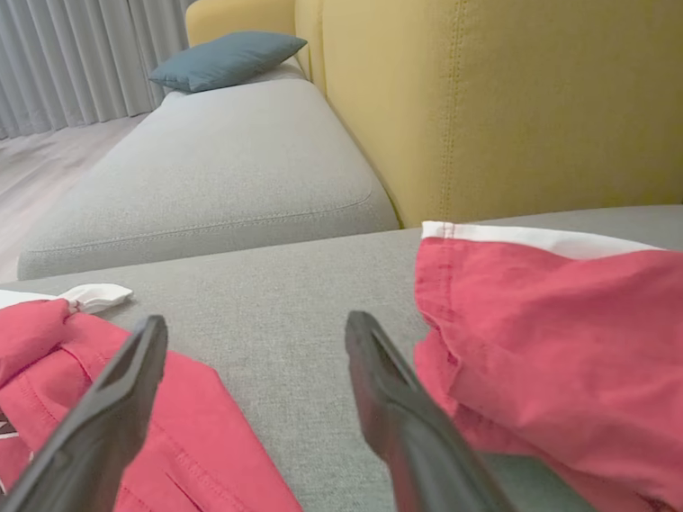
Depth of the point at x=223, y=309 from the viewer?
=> approx. 0.315 metres
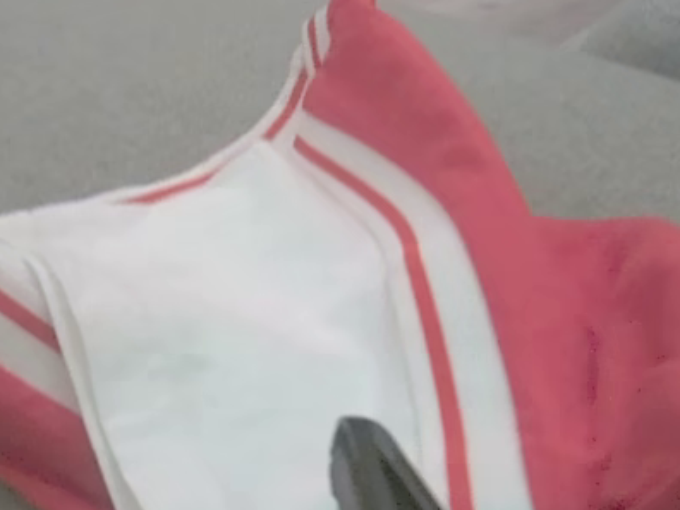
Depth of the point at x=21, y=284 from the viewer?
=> approx. 0.166 metres
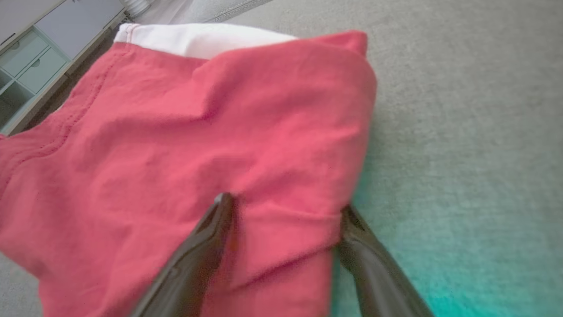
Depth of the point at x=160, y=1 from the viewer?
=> approx. 2.854 metres
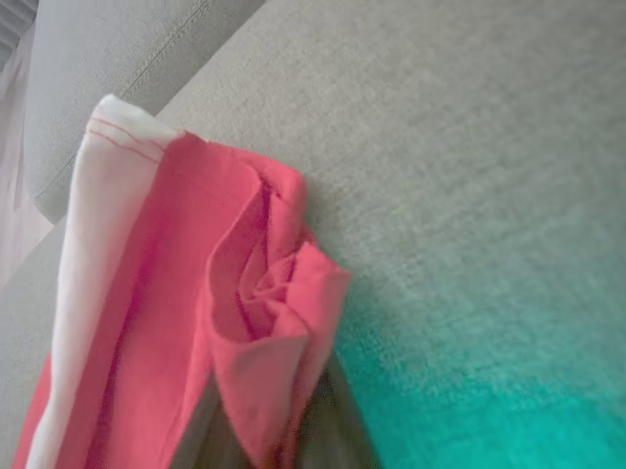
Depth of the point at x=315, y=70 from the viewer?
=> approx. 0.134 metres
